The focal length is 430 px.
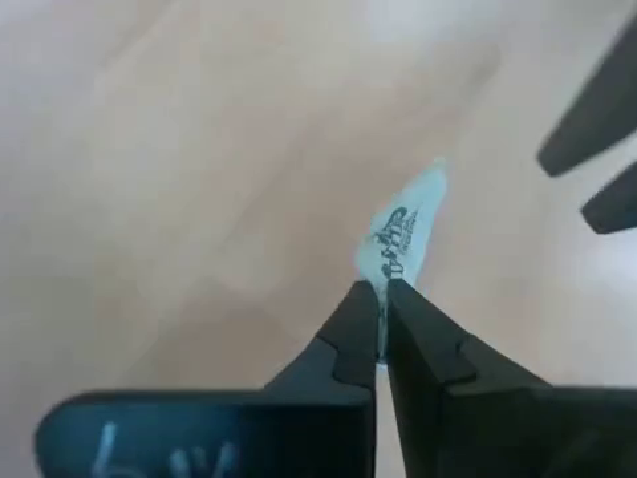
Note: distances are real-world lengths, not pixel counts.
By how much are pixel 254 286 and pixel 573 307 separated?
14.2 cm

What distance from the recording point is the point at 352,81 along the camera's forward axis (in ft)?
0.438

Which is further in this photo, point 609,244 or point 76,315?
point 609,244

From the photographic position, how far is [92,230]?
0.309 ft

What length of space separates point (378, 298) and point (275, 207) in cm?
3.9

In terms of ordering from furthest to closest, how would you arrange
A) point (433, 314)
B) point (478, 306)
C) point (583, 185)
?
point (583, 185) > point (478, 306) > point (433, 314)

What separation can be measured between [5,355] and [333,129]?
0.316 feet

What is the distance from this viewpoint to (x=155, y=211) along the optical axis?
3.97 inches

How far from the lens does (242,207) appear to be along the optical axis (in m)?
0.111

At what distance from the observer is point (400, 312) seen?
0.084 metres

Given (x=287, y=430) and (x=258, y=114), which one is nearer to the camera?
(x=287, y=430)

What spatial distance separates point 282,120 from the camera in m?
0.120

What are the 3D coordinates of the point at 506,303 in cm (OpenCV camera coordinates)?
(6.9, 2.4, 15.7)

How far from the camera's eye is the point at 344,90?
0.132m

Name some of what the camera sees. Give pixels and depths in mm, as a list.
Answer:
- sachet (397, 233): 119 mm

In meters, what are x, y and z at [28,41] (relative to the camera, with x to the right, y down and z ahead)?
(-0.062, -0.042, 0.092)

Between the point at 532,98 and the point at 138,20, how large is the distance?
15.4 cm

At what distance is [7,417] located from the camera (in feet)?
0.273
